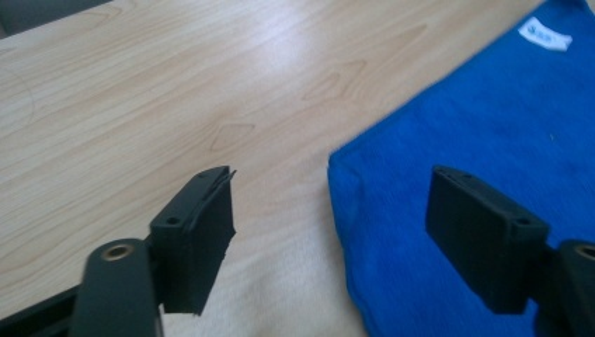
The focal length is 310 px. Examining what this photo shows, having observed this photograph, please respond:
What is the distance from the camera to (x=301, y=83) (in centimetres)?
21.3

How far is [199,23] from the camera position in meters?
0.245

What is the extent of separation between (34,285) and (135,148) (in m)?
0.083

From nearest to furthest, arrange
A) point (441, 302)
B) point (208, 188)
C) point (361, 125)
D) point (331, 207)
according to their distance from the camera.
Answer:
point (208, 188)
point (441, 302)
point (331, 207)
point (361, 125)

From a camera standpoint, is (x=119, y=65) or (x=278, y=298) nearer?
(x=278, y=298)

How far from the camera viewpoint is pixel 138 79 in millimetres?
212

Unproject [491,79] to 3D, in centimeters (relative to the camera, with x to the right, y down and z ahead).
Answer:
(13.7, -6.3, 21.3)

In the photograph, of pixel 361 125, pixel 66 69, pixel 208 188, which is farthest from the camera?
pixel 66 69

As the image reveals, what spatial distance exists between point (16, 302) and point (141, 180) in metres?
0.075

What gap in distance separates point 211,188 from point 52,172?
5.77 inches

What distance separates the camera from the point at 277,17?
0.825ft

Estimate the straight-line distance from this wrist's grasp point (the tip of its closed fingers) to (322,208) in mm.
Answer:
53

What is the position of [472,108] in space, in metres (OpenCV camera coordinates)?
(0.114, -0.039, 0.198)

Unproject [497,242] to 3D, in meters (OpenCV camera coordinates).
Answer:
(0.047, 0.017, 0.071)

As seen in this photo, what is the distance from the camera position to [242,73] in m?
0.216

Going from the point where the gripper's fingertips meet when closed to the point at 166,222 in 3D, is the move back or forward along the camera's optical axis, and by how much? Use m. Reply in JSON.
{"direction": "back", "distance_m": 0.046}

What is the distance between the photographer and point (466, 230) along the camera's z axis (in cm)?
8.2

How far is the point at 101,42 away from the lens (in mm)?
231

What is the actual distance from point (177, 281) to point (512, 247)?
0.075m

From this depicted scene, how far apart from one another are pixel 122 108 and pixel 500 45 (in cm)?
28.0

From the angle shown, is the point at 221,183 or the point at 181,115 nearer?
the point at 221,183

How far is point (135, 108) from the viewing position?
0.651 feet

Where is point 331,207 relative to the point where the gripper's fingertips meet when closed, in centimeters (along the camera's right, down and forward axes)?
(0.9, 1.3, 5.2)

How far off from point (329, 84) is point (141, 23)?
0.163m

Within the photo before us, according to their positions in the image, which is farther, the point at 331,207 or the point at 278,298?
the point at 331,207

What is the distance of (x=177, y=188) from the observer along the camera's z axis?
169 mm

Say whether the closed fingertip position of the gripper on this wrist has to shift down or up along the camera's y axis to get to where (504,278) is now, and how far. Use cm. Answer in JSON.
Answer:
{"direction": "down", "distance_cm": 1.8}
